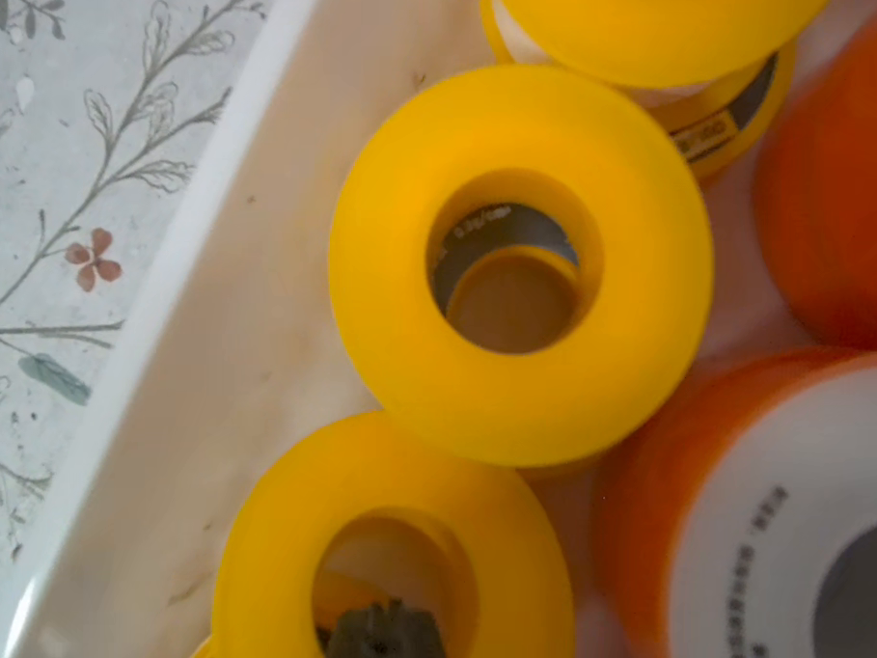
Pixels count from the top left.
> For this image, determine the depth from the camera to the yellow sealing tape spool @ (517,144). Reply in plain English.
In camera coordinates, the yellow sealing tape spool @ (517,144) has a depth of 4.0 inches.
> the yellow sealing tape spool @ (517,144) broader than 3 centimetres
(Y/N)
Y
